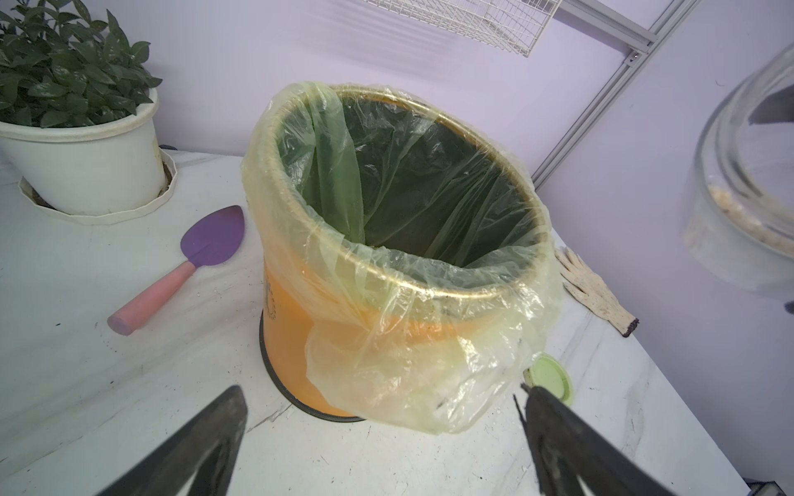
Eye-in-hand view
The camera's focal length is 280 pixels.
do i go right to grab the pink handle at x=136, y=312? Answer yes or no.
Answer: No
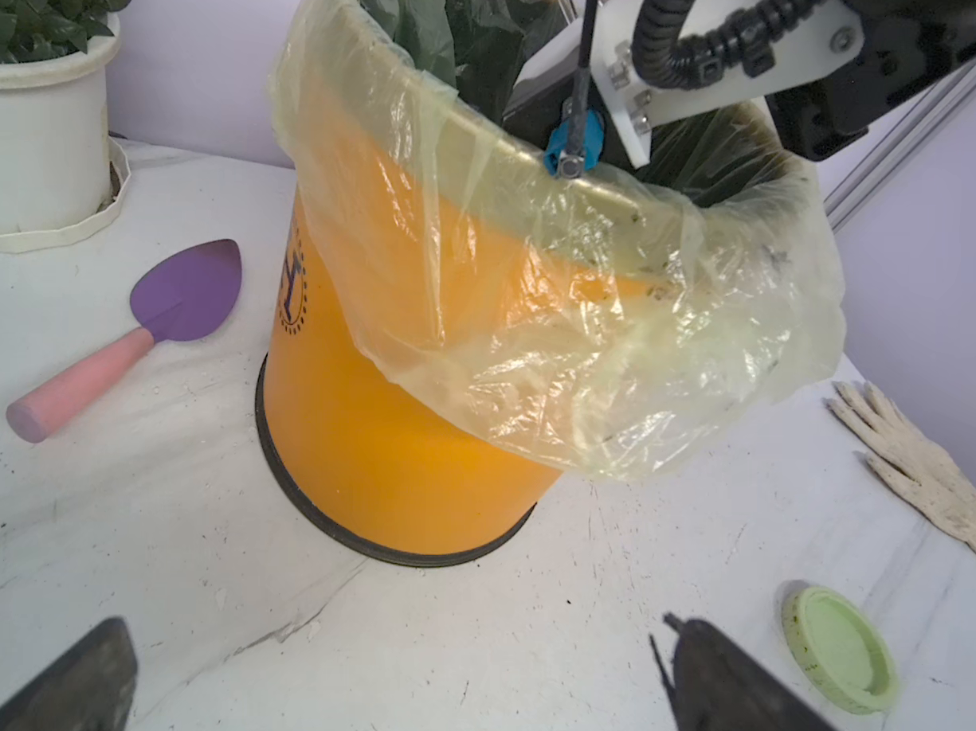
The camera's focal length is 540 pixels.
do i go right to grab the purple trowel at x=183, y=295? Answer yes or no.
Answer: No
